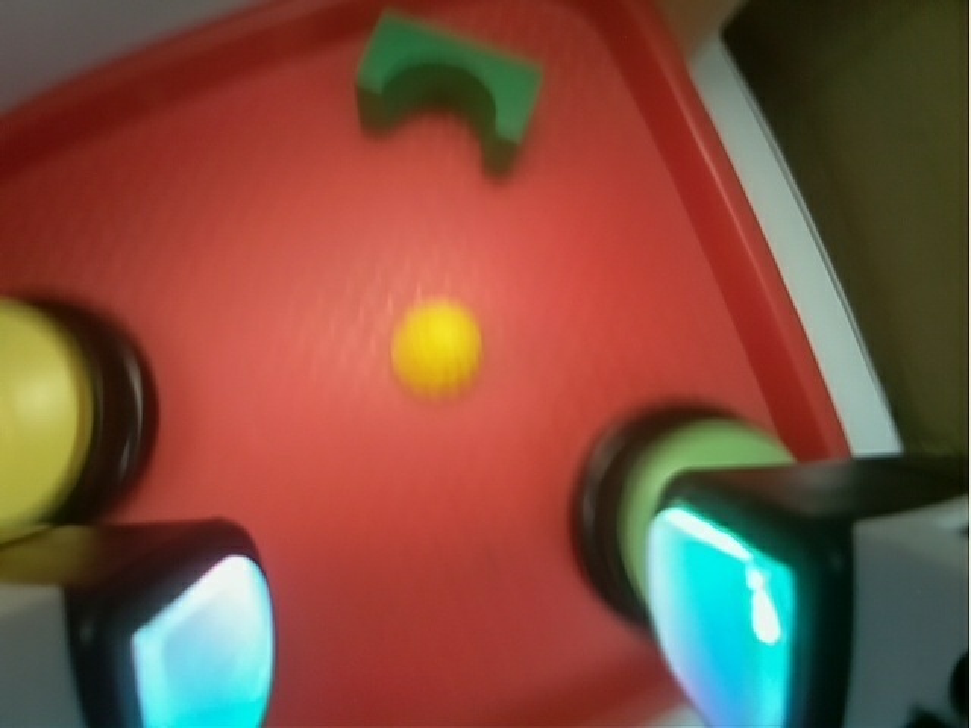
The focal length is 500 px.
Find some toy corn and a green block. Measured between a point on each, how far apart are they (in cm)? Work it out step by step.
Toy corn: pixel (437, 346), depth ≈ 16.1 cm
Green block: pixel (443, 90), depth ≈ 18.2 cm
Gap in the image plane ≈ 9.6 cm
Depth gap = 18.2 - 16.1 = 2.1 cm
Straight-line distance = √(gap in the image plane² + depth gap²) = √(9.6² + 2.1²) = 9.8 cm
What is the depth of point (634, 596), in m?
0.168
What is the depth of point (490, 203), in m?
0.193
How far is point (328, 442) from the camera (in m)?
0.181
